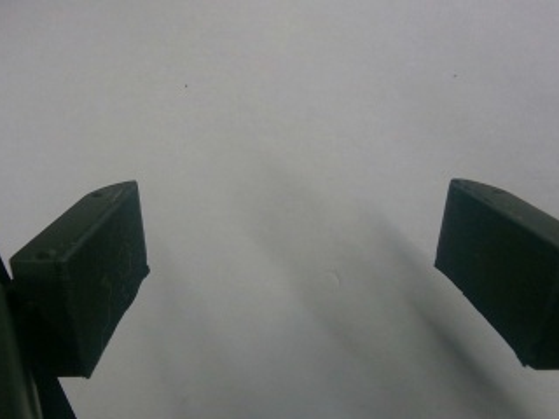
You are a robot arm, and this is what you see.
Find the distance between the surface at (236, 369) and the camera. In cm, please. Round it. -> 13 centimetres
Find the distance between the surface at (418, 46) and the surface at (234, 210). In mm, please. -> 98 millimetres
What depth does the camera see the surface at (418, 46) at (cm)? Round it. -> 15 centimetres
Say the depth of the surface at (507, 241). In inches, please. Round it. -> 3 inches
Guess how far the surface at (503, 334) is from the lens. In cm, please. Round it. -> 8 centimetres
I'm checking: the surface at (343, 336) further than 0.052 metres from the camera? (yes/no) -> yes
